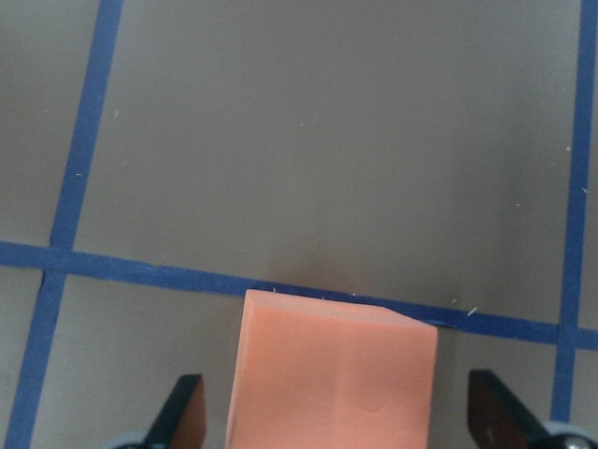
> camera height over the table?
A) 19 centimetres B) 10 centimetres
A) 19 centimetres
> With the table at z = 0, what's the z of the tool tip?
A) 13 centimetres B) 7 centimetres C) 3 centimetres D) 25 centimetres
C) 3 centimetres
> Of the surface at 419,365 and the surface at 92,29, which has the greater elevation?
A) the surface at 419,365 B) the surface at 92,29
A) the surface at 419,365
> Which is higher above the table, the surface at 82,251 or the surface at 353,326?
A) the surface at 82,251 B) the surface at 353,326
B) the surface at 353,326
